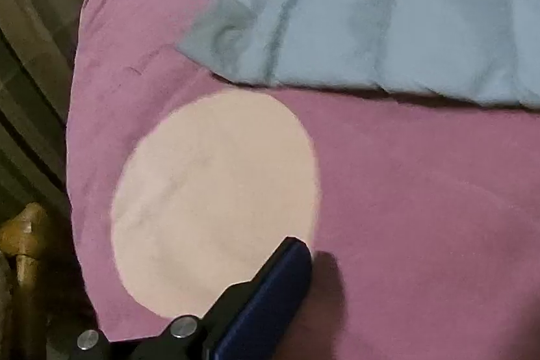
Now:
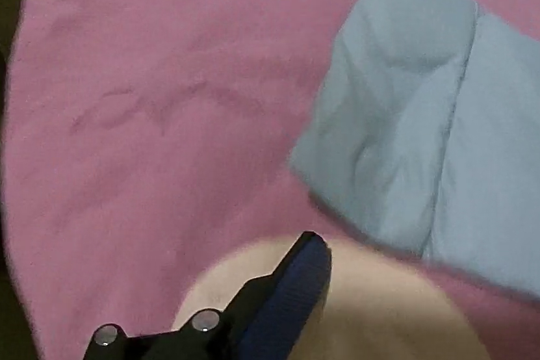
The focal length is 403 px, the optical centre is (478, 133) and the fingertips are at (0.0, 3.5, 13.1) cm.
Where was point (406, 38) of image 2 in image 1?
out of view
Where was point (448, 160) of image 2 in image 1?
[289, 21]
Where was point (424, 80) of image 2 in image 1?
out of view
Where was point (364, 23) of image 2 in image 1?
out of view
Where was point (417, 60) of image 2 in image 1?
out of view
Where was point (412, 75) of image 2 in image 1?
out of view
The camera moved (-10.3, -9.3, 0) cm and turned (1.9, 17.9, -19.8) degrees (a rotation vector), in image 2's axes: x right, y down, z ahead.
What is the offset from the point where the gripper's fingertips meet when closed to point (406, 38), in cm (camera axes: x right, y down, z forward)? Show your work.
Match in image 1: out of view, so can't triangulate
Estimated depth ≈ 15.0 cm
Right of the camera ≈ -2.8 cm
Down from the camera ≈ -3.7 cm
From the fingertips = (right, down, depth) - fingertips = (-2.8, -3.7, 15.0) - (0.0, 3.5, 13.1) = (-2.8, -7.2, 1.9) cm
Between the fingers? no
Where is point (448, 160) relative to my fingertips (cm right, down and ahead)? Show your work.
Match in image 1: (289, 21)
Lens distortion: too large to triangulate
Estimated depth ≈ 13.6 cm
Right of the camera = (x - centre x) × depth / focal length = (448 - 478) × 13.6 / 403 = -1.0 cm
Down from the camera = (y - centre y) × depth / focal length = (160 - 133) × 13.6 / 403 = 0.9 cm
From the fingertips = (right, down, depth) - fingertips = (-1.0, 0.9, 13.6) - (0.0, 3.5, 13.1) = (-1.0, -2.6, 0.5) cm
Between the fingers? no
